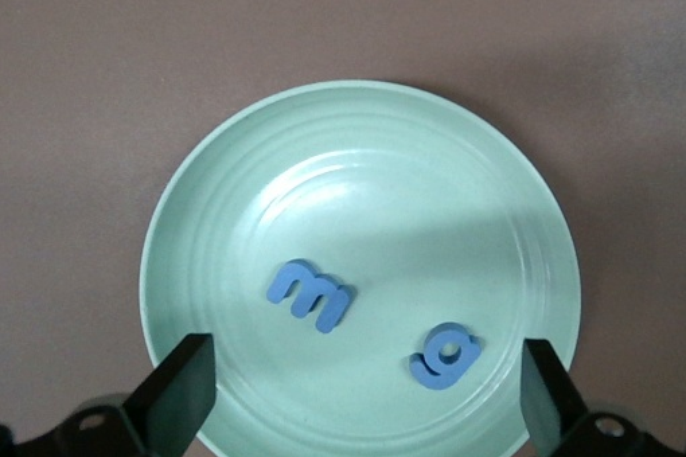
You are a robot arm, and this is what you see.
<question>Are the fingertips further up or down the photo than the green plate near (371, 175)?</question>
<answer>In the photo, the fingertips appear further down.</answer>
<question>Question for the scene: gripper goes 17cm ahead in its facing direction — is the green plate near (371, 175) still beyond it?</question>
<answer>No</answer>
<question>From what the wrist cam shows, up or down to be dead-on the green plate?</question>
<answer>I'd say up.</answer>
